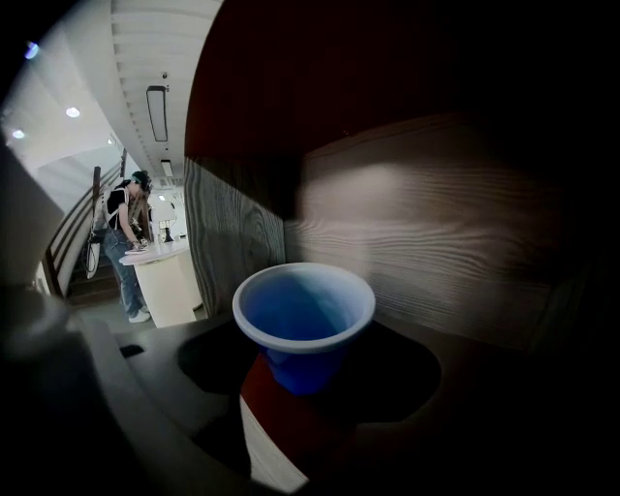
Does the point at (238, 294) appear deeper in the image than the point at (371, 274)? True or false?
false
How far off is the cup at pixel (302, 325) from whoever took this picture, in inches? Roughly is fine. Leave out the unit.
4
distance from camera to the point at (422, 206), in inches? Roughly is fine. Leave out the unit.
4
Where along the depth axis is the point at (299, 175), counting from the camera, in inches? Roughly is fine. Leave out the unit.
7
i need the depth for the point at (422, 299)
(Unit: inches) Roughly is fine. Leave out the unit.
4
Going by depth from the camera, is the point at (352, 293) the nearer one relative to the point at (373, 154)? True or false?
true
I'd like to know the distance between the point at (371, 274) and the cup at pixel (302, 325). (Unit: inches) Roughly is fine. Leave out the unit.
3
